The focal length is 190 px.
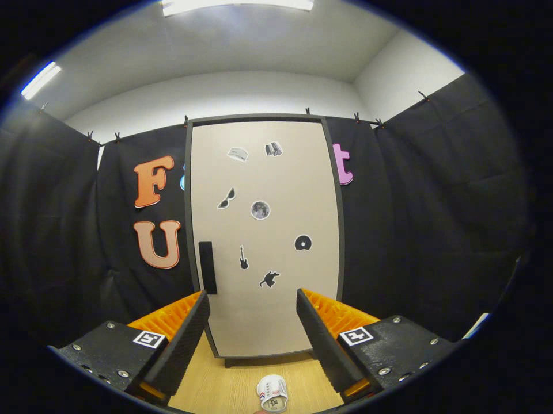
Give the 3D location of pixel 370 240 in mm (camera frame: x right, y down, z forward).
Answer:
(570, 219, 1025)

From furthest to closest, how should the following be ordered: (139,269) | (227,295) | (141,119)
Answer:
(141,119) > (139,269) > (227,295)

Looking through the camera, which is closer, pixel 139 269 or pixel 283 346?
pixel 283 346

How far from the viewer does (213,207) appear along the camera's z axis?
41.1 cm

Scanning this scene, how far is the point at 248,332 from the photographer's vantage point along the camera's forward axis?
392 millimetres

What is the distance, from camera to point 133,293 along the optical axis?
0.771 meters

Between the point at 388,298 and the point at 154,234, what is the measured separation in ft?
4.865

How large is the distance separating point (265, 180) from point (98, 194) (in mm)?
1120

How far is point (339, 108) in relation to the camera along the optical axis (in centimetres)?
129.2

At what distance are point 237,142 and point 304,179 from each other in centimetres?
19.3

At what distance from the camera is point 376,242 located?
1.028 m

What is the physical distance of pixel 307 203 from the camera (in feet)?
1.448

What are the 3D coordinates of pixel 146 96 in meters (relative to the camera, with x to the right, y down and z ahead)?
(-1.010, -1.074, 0.995)

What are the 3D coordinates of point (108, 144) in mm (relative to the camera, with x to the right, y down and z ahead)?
(-1127, -528, 833)

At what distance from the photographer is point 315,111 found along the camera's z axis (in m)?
1.231

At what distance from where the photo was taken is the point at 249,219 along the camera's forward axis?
0.419m

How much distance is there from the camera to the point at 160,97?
101.4 centimetres

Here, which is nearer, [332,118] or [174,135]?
[174,135]

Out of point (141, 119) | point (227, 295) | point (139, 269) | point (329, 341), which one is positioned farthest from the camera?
point (141, 119)

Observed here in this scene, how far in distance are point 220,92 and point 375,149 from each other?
1.172 metres

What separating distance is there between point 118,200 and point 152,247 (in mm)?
397

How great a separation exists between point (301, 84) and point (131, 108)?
1418 mm

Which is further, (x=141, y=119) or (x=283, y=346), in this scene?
(x=141, y=119)
